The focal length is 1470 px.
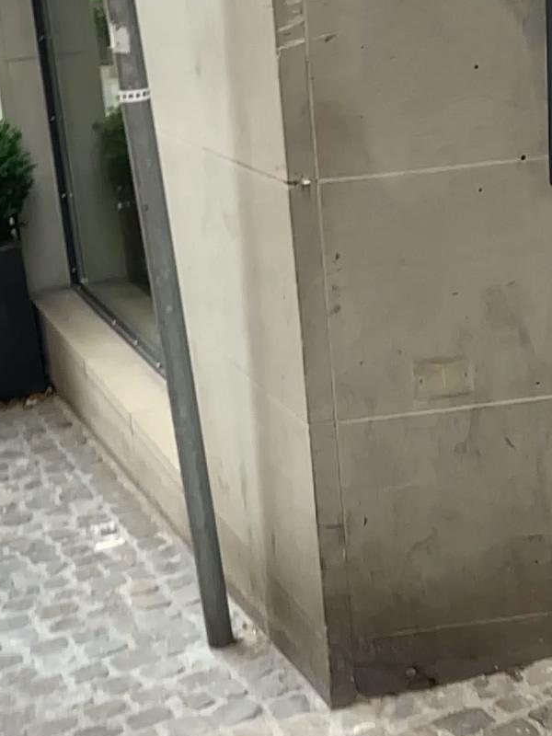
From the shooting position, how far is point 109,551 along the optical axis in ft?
13.1

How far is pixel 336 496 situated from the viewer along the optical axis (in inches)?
111

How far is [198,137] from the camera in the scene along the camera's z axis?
3.03 m

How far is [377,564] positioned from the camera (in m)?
2.88

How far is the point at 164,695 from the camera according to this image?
313 centimetres

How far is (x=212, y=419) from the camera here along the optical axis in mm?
3322

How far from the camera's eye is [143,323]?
4394 millimetres

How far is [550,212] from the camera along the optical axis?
8.91ft

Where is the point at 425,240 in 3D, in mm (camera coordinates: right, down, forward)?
(276, -234, 2703)

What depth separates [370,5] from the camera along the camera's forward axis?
2569 mm
